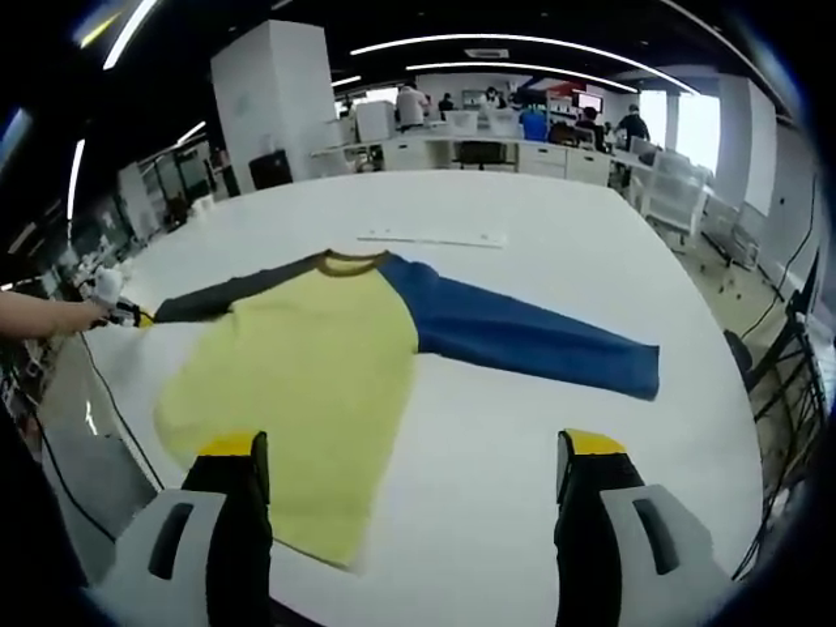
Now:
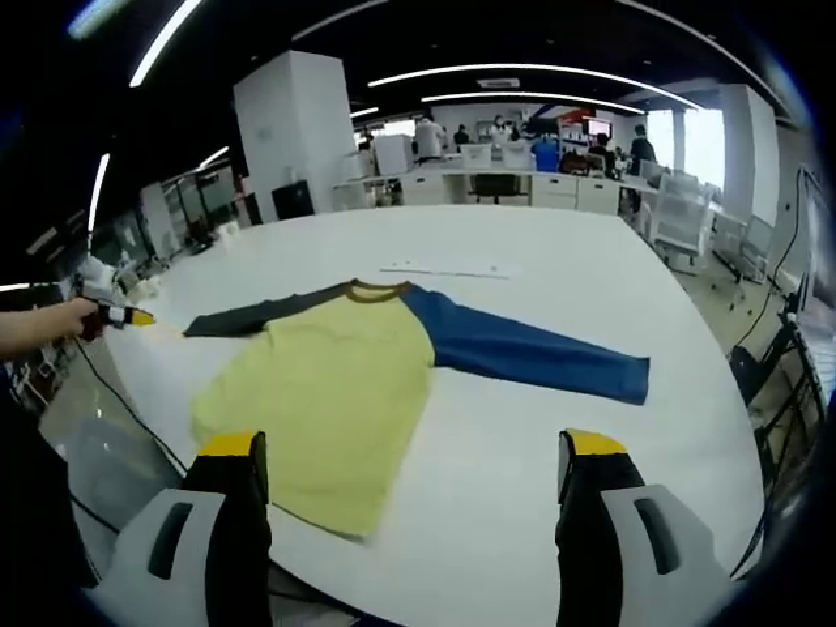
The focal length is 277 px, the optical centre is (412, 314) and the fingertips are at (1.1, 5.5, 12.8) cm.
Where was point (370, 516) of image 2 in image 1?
[354, 539]
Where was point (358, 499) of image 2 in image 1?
[340, 516]
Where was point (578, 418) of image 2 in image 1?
[578, 415]
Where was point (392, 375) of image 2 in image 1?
[370, 363]
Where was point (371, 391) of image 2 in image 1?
[346, 383]
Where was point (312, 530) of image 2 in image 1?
[294, 556]
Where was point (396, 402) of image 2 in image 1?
[376, 395]
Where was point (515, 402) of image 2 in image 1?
[509, 396]
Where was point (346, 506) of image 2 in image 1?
[328, 525]
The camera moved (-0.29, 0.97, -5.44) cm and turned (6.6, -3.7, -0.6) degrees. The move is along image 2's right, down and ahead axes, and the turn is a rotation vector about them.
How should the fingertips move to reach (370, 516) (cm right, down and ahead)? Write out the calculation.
Same point in image 1: (354, 539)
Lens distortion: too large to triangulate
Estimated depth ≈ 20.4 cm
Right of the camera ≈ -3.9 cm
Down from the camera ≈ 18.6 cm
Offset = (right, down, depth) − fingertips = (-3.9, 18.6, 20.4) − (1.1, 5.5, 12.8) = (-5.0, 13.1, 7.6) cm
Between the fingers? no
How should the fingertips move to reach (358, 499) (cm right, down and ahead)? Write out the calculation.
Same point in image 1: (340, 516)
Lens distortion: too large to triangulate
Estimated depth ≈ 21.9 cm
Right of the camera ≈ -5.2 cm
Down from the camera ≈ 17.8 cm
Offset = (right, down, depth) − fingertips = (-5.2, 17.8, 21.9) − (1.1, 5.5, 12.8) = (-6.3, 12.3, 9.1) cm
Between the fingers? no
